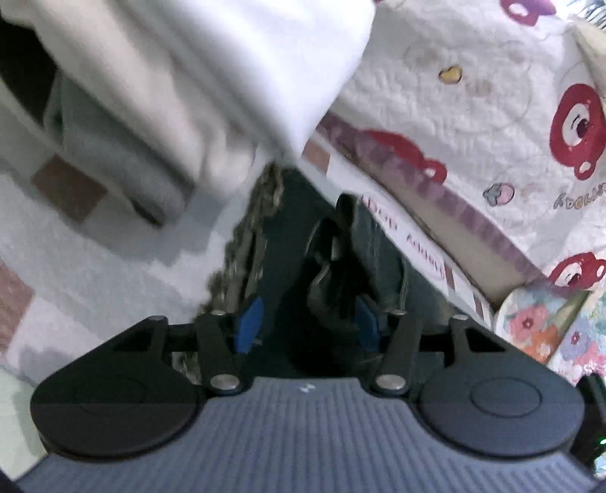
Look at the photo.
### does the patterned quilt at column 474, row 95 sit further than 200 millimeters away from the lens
yes

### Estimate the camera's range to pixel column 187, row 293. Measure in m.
approximately 0.208 meters

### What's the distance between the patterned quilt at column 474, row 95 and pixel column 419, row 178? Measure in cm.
approximately 20.2 centimeters

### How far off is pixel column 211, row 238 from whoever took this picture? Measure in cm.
approximately 24.6 centimeters

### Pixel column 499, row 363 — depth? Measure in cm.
approximately 6.1 centimeters

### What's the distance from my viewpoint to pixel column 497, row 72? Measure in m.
approximately 0.347 meters

